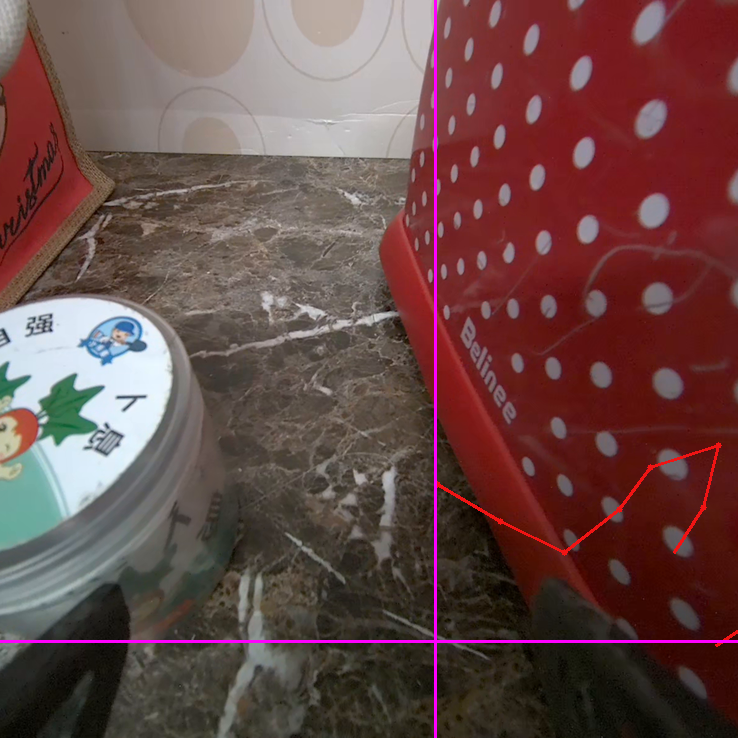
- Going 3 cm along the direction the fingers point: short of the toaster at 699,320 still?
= no
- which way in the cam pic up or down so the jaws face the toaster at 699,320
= up
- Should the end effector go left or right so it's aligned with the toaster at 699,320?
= right
